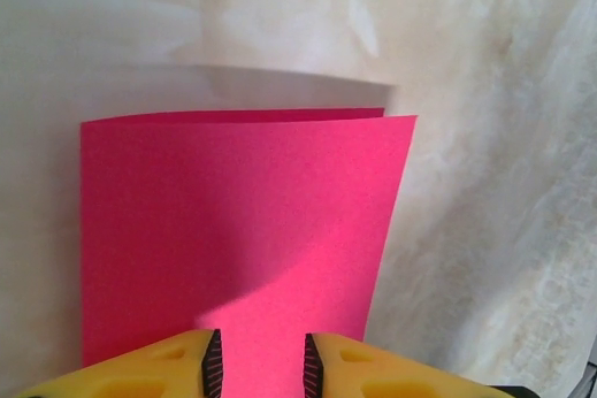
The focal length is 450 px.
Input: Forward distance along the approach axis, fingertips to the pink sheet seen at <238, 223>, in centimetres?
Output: Roughly 2.1 cm
